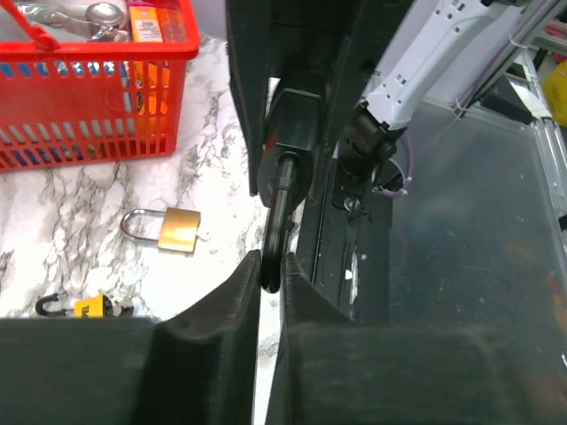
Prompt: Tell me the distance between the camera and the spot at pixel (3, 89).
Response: 14.6 in

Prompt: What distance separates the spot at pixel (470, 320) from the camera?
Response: 22.3 in

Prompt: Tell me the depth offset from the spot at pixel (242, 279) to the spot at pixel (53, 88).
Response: 10.9 in

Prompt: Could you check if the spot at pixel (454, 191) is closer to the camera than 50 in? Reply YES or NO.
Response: YES

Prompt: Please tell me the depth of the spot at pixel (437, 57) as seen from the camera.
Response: 17.2 in

